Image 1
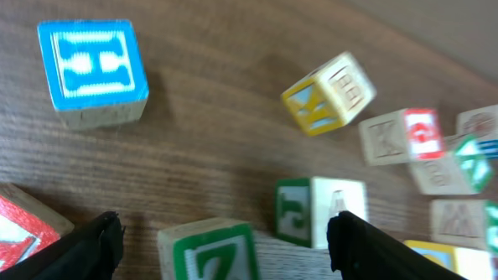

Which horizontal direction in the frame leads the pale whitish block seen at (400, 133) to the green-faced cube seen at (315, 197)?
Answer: Left.
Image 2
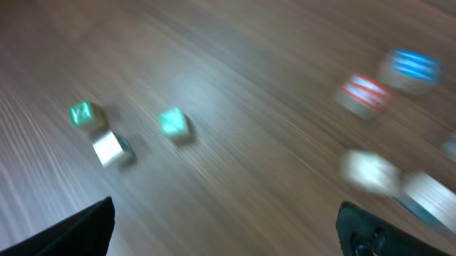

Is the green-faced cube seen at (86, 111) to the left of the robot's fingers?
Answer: Yes.
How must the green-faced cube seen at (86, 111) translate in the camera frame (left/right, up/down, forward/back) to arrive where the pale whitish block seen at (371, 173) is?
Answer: Right 33.4 cm, down 6.9 cm and back 6.7 cm.
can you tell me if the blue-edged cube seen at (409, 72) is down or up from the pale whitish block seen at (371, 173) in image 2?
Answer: Up.
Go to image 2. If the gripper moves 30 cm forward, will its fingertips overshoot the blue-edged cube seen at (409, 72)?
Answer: Yes.
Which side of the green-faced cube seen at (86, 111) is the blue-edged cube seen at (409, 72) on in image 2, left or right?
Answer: Right.
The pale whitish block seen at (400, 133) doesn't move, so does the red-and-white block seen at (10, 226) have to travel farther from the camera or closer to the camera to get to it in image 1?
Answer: Farther.
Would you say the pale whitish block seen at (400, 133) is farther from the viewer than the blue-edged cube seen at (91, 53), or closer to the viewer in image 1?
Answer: Farther.
